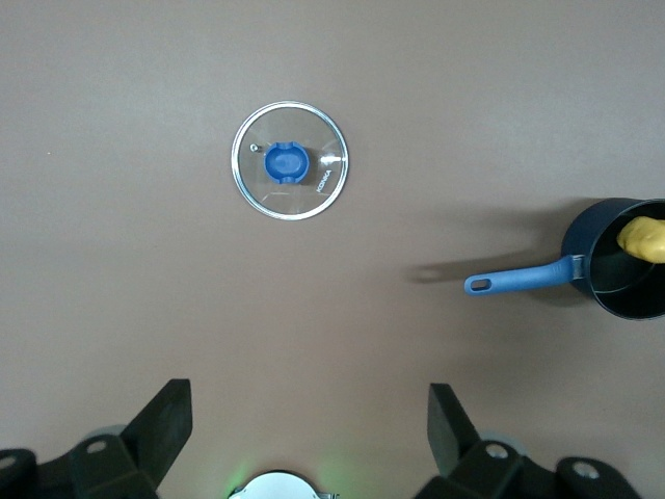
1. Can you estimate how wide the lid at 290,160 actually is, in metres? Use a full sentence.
The span of the lid at 290,160 from edge to edge is 0.171 metres.
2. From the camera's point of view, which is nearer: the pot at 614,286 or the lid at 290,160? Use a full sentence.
In the depth comparison of the pot at 614,286 and the lid at 290,160, the closer one is the lid.
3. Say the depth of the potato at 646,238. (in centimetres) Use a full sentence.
The potato at 646,238 sits 52.1 centimetres from the camera.
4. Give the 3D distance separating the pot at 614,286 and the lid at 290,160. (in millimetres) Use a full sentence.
The distance separating the pot at 614,286 and the lid at 290,160 is roughly 542 millimetres.
